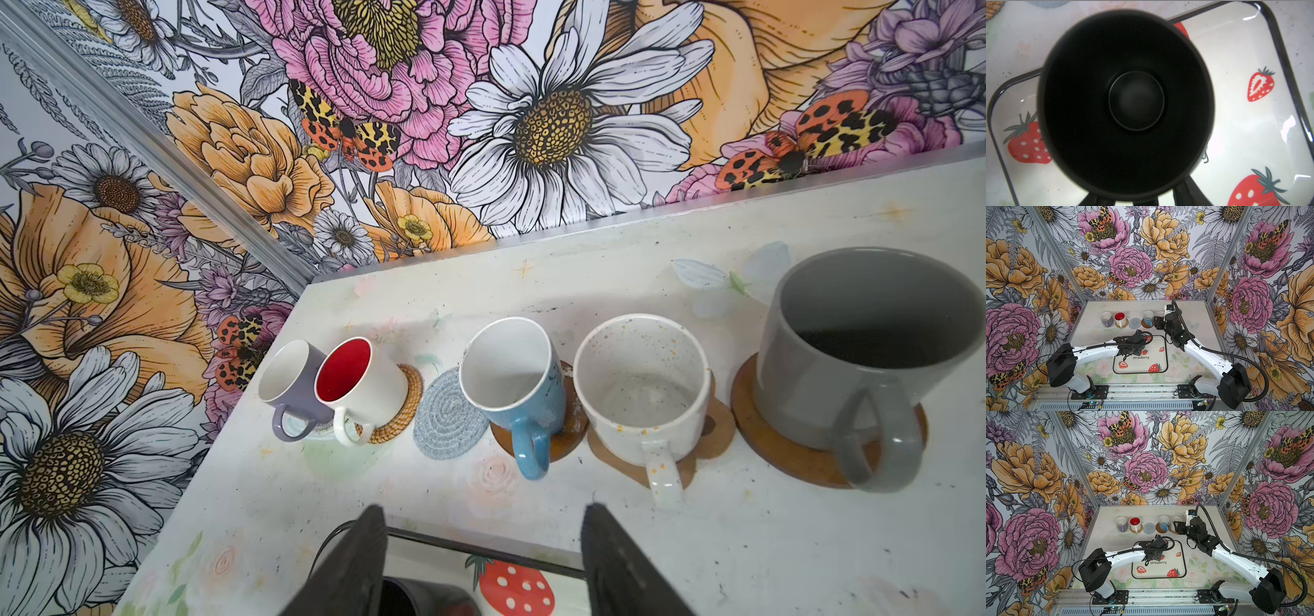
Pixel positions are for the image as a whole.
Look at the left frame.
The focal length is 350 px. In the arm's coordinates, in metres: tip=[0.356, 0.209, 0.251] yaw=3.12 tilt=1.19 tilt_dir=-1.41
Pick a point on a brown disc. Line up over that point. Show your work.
Brown disc: pixel (790, 453)
Going straight down, the gripper lands at: (612, 588)
Gap right in the image ~ 0.148 m
Gap up in the image ~ 0.071 m
Image right, in the arm's axes = (cos(yaw), sin(yaw)) = (cos(3.12), sin(3.12)) = (-1.000, 0.022)
Image up, in the arm's axes = (-sin(yaw), cos(yaw)) = (-0.022, -1.000)
Move = gap right * image right + gap up * image up = 0.148 * (-1.000, 0.022) + 0.071 * (-0.022, -1.000) = (-0.150, -0.068) m
Target = tip + move = (0.356, 0.209) + (-0.150, -0.068) = (0.206, 0.141) m
Length of the move = sqrt((-0.150)**2 + (-0.068)**2) = 0.165 m
Already lined up (within 0.02 m)? 0.165 >= 0.02, so no
